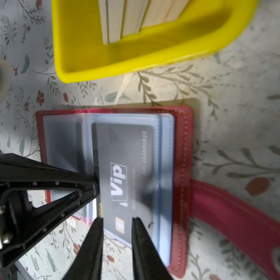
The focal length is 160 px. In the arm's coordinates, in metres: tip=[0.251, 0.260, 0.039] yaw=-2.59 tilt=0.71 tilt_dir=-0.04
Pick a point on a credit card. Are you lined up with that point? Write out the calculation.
Credit card: at (127, 155)
Going straight down, the gripper lands at: (134, 214)
Error right in the image ≈ -0.006 m
Error up in the image ≈ 0.038 m
Image right, in the arm's axes = (cos(yaw), sin(yaw)) = (cos(-2.59), sin(-2.59)) = (-0.852, -0.524)
Image up, in the arm's axes = (-sin(yaw), cos(yaw)) = (0.524, -0.852)
Move = error right × image right + error up × image up = -0.006 × (-0.852, -0.524) + 0.038 × (0.524, -0.852) = (0.025, -0.029) m
Target = tip + move = (0.251, 0.260) + (0.025, -0.029) = (0.276, 0.231) m
Length of the move = √(0.025² + (-0.029)²) = 0.038 m
Lined up (within 0.02 m)? 0.038 ≥ 0.02, so no
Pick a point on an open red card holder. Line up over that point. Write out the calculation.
Open red card holder: at (183, 155)
Going straight down, the gripper lands at: (134, 214)
Error right in the image ≈ 0.029 m
Error up in the image ≈ 0.041 m
Image right, in the arm's axes = (cos(yaw), sin(yaw)) = (cos(-2.59), sin(-2.59)) = (-0.852, -0.524)
Image up, in the arm's axes = (-sin(yaw), cos(yaw)) = (0.524, -0.852)
Move = error right × image right + error up × image up = 0.029 × (-0.852, -0.524) + 0.041 × (0.524, -0.852) = (-0.003, -0.050) m
Target = tip + move = (0.251, 0.260) + (-0.003, -0.050) = (0.248, 0.210) m
Length of the move = √((-0.003)² + (-0.050)²) = 0.050 m
Lined up before moving (within 0.02 m)? 0.050 ≥ 0.02, so no
